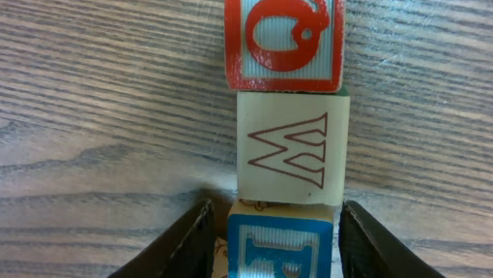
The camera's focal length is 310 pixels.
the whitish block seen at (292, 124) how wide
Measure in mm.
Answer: That'd be about 28 mm.
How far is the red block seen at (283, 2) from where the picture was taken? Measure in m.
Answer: The depth is 0.076 m.
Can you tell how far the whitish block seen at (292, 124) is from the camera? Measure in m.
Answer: Roughly 0.081 m.
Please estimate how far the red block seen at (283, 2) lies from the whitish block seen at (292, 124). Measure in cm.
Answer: About 3.1 cm apart.
